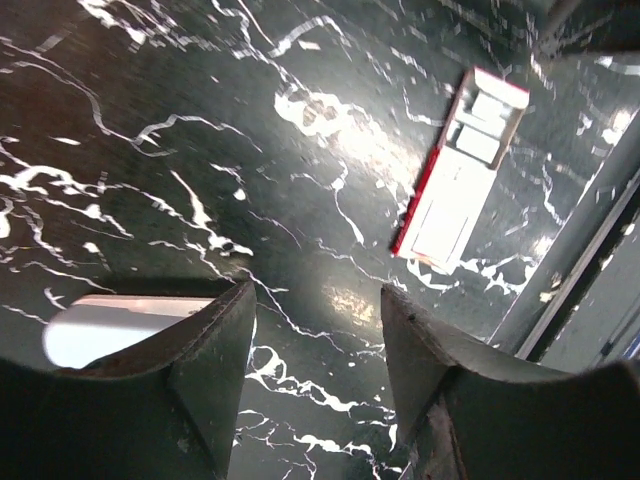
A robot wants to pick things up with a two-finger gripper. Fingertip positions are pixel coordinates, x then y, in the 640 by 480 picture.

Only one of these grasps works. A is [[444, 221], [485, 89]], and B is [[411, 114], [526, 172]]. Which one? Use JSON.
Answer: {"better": "B", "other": "too_narrow"}

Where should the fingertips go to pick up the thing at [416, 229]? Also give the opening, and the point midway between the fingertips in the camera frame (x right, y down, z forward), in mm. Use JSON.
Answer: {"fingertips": [[411, 155], [497, 194]], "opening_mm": 63, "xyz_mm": [82, -42, 238]}

